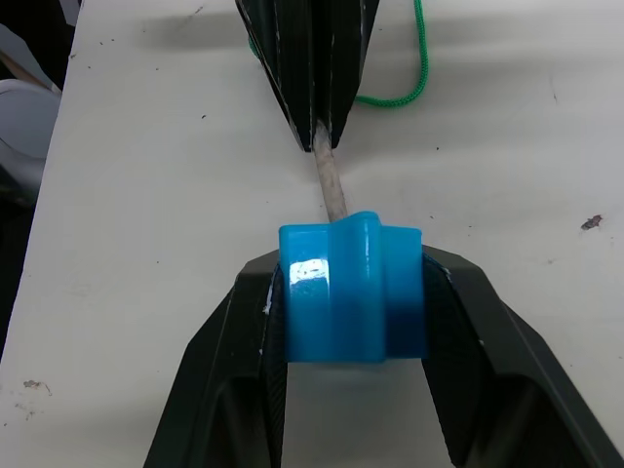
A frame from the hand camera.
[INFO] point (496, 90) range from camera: 0.125 metres
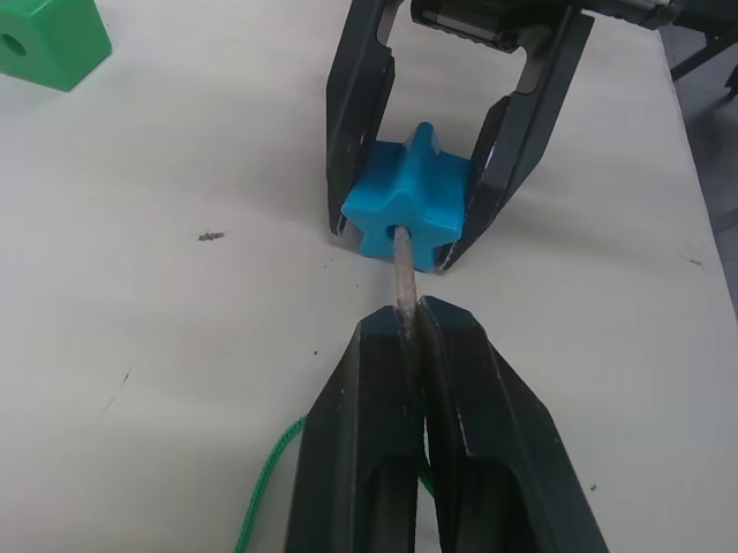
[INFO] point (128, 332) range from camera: 0.117 metres
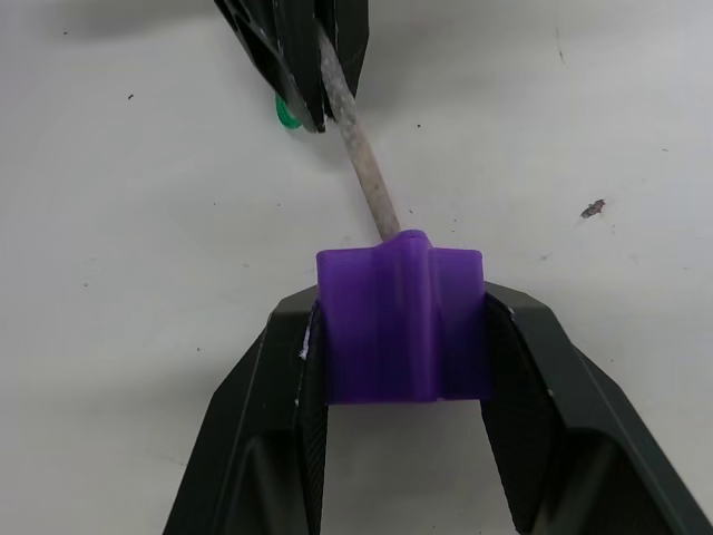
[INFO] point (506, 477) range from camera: 0.074 metres
